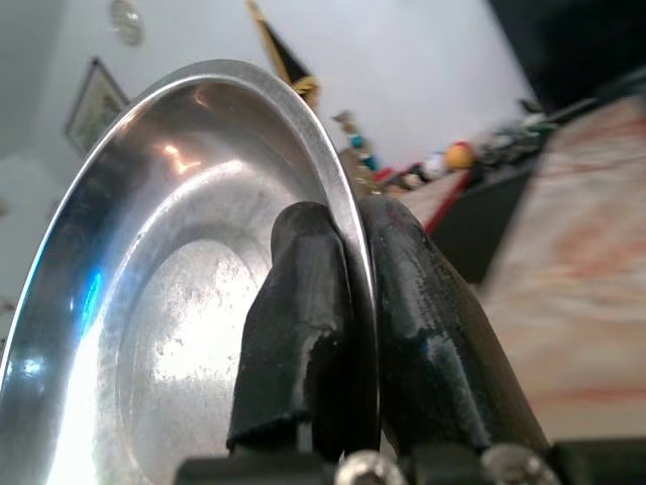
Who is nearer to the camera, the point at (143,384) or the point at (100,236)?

Measured from the camera, the closer of the point at (143,384) and the point at (100,236) is the point at (143,384).

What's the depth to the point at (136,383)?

The point at (136,383) sits 16.8 cm from the camera.

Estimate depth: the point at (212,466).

The camera sees the point at (212,466) at a depth of 7.1 cm.

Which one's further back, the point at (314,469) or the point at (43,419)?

Between the point at (314,469) and the point at (43,419), the one lying at greater depth is the point at (43,419).

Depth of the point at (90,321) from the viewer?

Measured from the camera, the point at (90,321) is 19.5 cm away.

